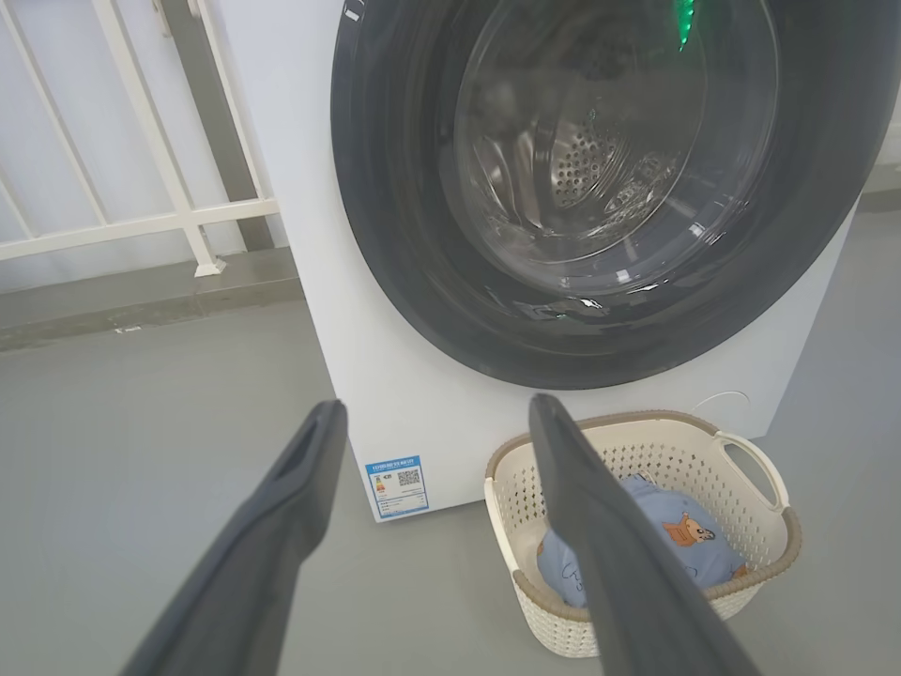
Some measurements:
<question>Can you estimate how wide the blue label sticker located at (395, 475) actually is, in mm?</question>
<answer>61</answer>
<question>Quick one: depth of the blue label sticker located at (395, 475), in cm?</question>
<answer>55.1</answer>
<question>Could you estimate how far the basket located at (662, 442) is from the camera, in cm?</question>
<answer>57.3</answer>
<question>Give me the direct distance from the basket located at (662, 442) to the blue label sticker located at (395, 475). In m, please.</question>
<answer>0.326</answer>
